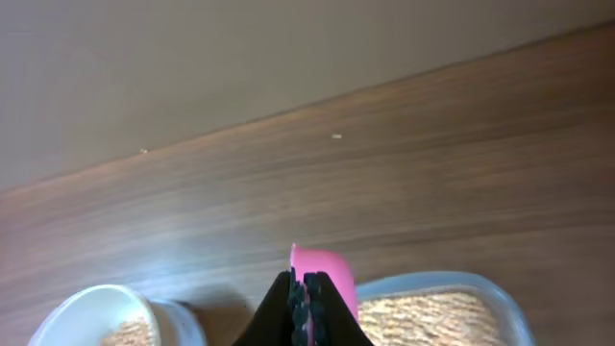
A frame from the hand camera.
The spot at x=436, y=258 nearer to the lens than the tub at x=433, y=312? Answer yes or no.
No
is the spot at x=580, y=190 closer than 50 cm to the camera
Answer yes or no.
Yes
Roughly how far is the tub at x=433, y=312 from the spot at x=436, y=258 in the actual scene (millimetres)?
It's about 70 mm.
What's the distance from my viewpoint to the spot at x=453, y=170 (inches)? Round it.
Depth: 15 in.
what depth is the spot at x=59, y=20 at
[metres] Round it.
That's 0.33 m.
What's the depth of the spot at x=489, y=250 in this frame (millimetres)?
Approximately 335 mm.
